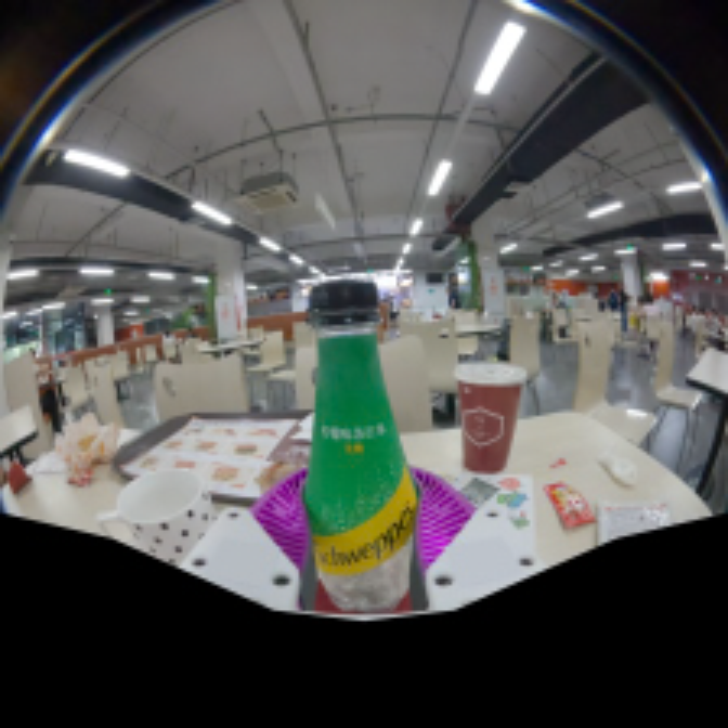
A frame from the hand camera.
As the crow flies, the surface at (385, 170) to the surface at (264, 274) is 4.56m.
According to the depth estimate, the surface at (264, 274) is 7.23m from the camera.
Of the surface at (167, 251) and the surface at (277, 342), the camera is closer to the surface at (277, 342).
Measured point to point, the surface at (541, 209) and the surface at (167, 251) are 8.78m apart.
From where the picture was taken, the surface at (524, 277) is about 6.25m away.
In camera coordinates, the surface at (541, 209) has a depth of 4.58m.
